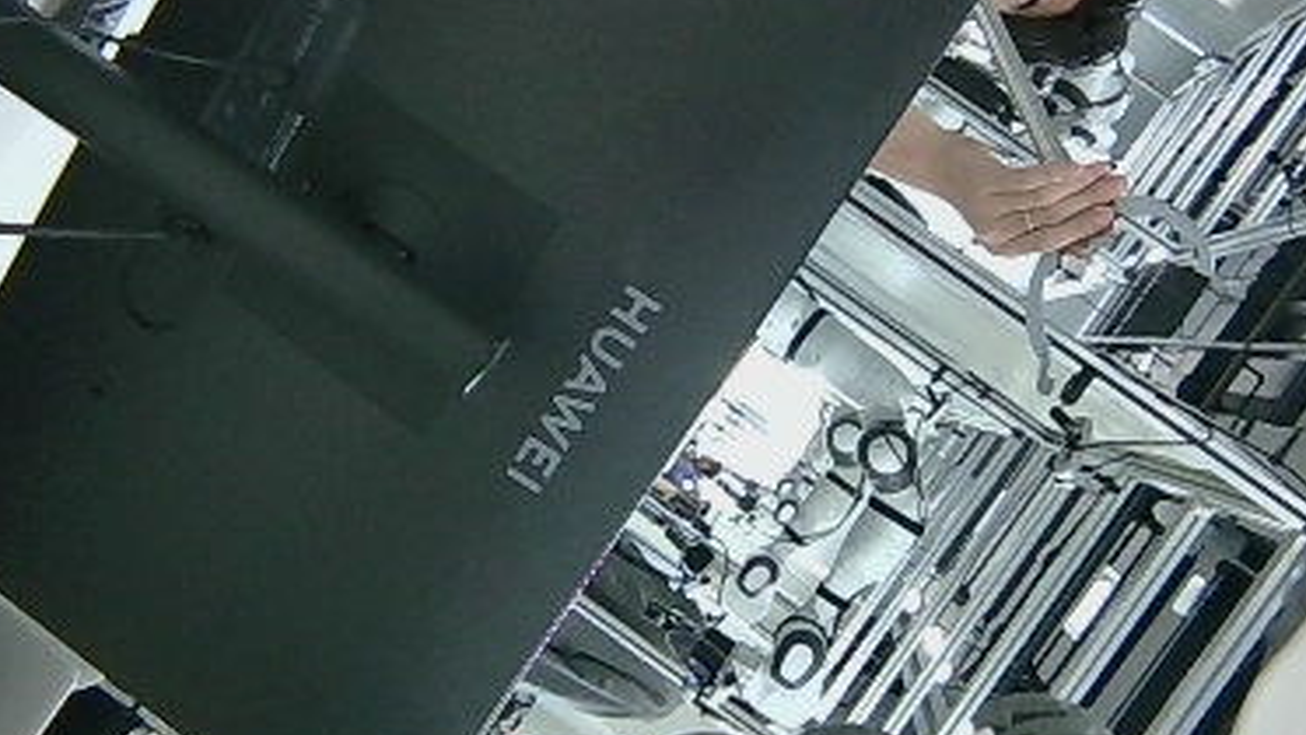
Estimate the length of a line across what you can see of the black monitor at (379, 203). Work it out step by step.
Physical span ≈ 29.3 cm
Edge pixels: (172, 66), (695, 412)
Span in pixels = √((695 − 172)² + (412 − 66)²) = 627 px
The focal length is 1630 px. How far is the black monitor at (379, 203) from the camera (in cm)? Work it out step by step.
Distance from the camera = focal length × physical span ÷ span in pixels = 1630 × 29.3 ÷ 627 = 76.2 cm
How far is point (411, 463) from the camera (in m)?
0.748
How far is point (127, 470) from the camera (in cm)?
78.2
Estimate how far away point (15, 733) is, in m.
0.884
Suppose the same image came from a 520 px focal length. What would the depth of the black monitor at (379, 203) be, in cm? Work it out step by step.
Distance from the camera = focal length × physical span ÷ span in pixels = 520 × 29.3 ÷ 627 = 24.3 cm
